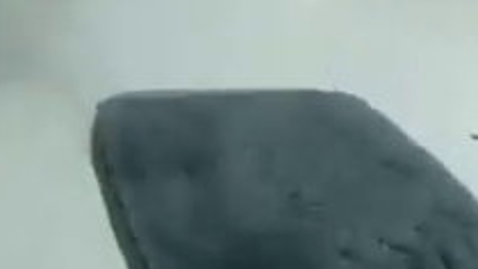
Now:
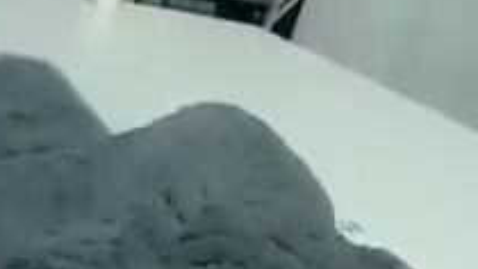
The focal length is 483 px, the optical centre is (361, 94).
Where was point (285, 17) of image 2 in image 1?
out of view
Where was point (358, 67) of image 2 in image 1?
out of view
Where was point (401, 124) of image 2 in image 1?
out of view
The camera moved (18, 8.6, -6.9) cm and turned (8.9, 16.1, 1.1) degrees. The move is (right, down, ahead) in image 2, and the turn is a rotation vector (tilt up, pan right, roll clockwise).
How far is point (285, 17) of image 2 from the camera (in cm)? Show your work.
In image 1: out of view, so can't triangulate
Estimated depth ≈ 303.1 cm
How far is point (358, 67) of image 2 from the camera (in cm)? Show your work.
In image 1: out of view, so can't triangulate
Estimated depth ≈ 284.4 cm
